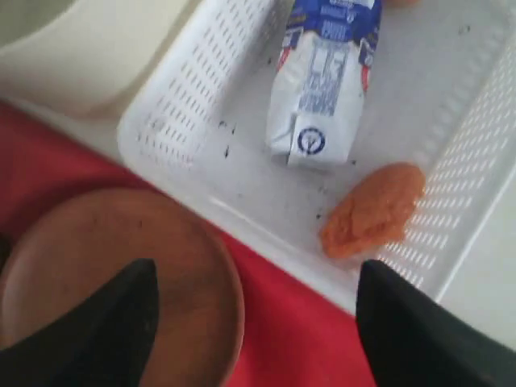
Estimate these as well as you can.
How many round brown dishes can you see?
There is one round brown dish.
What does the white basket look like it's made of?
It looks like it's made of plastic.
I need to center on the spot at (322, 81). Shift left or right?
right
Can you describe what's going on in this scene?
A white basket with holes in its sides holds a blue and white item and an orange, lumpy object, with a bit of another orange thing at the top edge. Next to it are a round brown dish on a red surface and part of a cream-coloured rounded container. Dark, blurry shapes, probably the gripper's fingers, poke in from the bottom.
